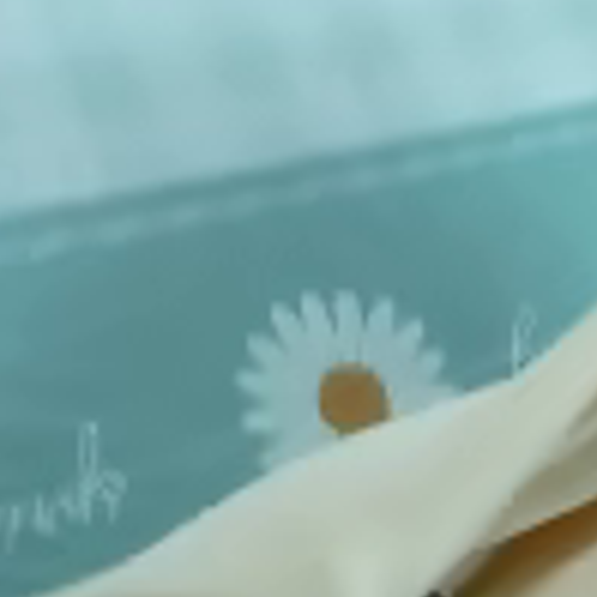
* **distance from camera to the spot at pixel (165,274):** 675 mm
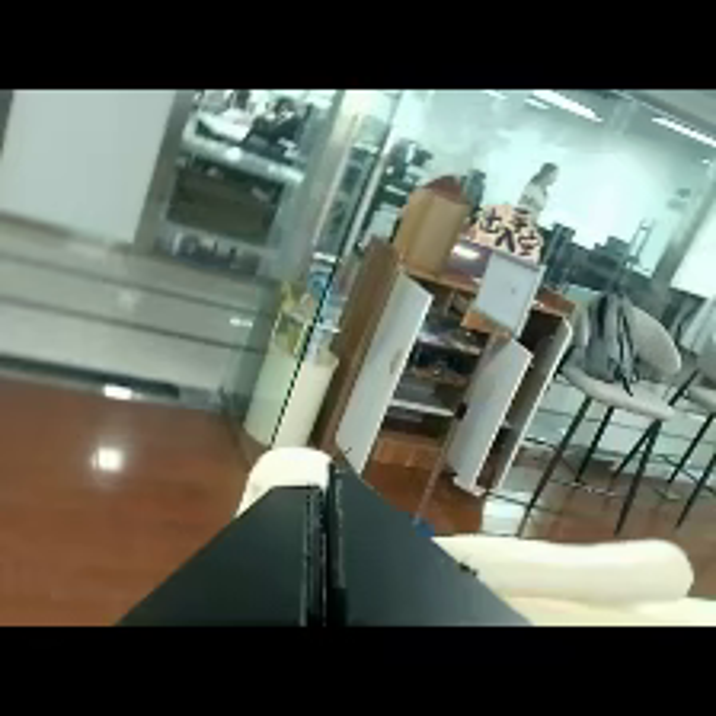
* **distance from camera to the spot at pixel (334,167):** 2522 mm
